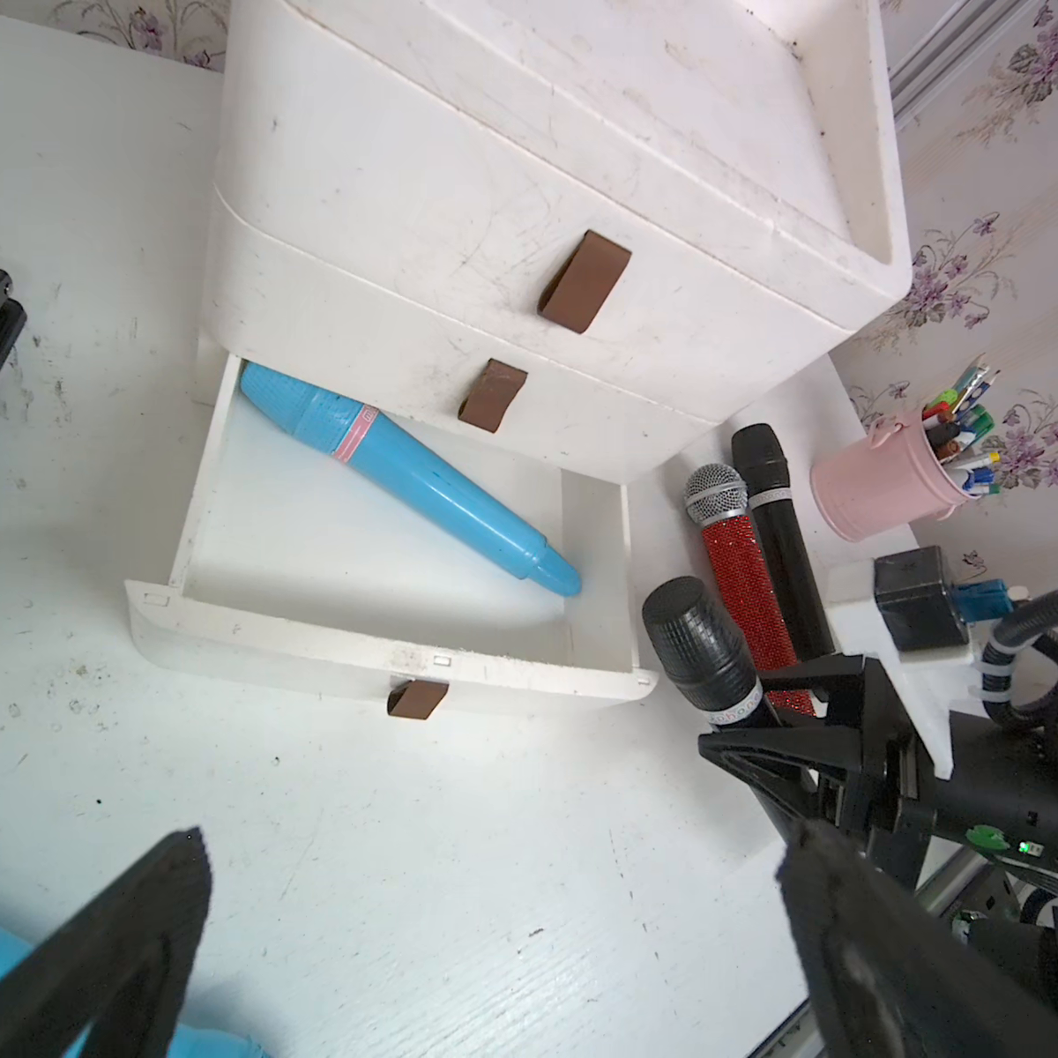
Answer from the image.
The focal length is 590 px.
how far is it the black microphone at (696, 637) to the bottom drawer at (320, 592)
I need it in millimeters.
208 millimeters
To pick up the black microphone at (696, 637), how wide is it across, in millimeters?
44 millimeters
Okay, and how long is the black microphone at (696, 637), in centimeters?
8.3 centimeters
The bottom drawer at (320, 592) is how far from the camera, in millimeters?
339 millimeters
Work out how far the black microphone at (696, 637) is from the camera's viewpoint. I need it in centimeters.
30.8 centimeters
